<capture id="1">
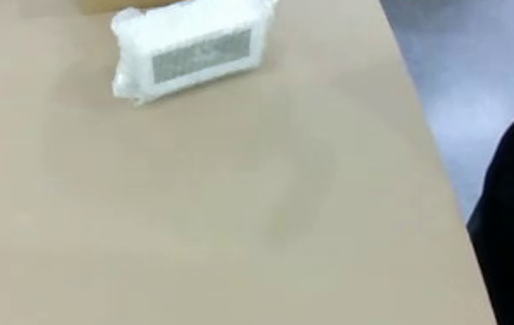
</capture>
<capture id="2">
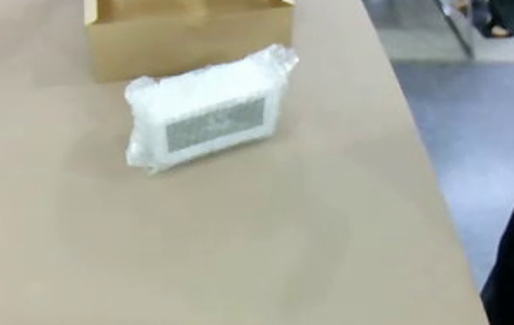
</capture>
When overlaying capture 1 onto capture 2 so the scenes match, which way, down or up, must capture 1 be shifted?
Down.
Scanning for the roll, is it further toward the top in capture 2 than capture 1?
No.
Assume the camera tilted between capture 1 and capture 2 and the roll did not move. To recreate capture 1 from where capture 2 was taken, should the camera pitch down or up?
Down.
